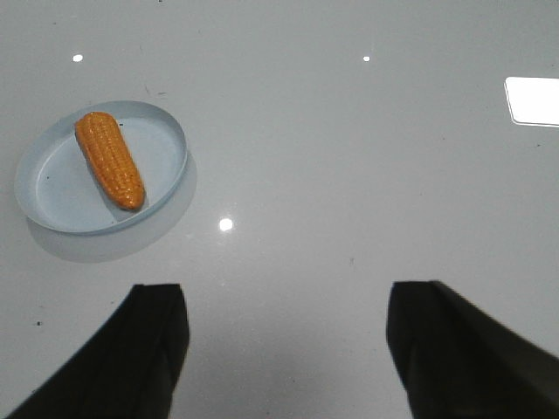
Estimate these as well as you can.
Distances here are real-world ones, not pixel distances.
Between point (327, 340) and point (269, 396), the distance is 6.4 centimetres.
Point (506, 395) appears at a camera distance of 7.1 centimetres.
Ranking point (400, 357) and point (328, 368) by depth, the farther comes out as point (328, 368).
